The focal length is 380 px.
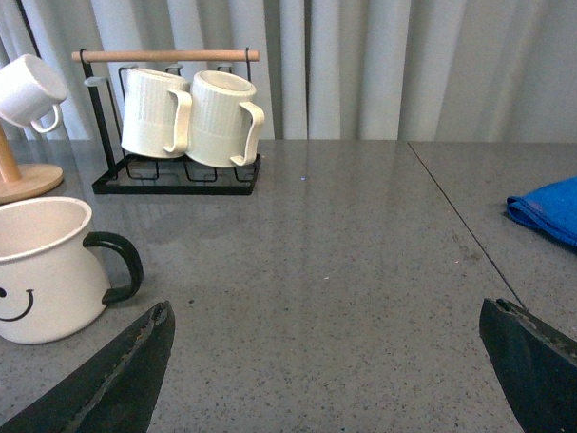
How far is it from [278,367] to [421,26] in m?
0.616

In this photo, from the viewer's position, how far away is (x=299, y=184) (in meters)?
0.545

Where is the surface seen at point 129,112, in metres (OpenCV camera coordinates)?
(-0.193, -0.126, 0.458)

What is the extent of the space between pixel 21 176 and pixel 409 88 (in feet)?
2.147

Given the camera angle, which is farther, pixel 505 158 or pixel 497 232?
pixel 505 158

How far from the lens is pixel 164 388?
0.251m

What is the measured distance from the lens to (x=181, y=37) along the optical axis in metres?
0.657

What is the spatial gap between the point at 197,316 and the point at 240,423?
10.4cm

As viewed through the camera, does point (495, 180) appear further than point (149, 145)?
Yes

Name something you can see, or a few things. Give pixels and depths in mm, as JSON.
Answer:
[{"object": "blue cloth", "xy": [556, 210], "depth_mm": 419}, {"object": "cup", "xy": [36, 266], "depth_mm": 248}]

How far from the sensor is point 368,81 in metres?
0.695

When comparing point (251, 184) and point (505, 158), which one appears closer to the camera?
point (251, 184)

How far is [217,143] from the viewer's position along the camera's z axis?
0.454m

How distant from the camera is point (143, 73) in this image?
43.4 cm

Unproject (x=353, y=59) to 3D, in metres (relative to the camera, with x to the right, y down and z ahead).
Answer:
(0.117, -0.283, 0.688)

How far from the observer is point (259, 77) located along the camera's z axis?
27.09 inches

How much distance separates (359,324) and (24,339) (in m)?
0.254

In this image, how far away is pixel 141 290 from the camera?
0.339m
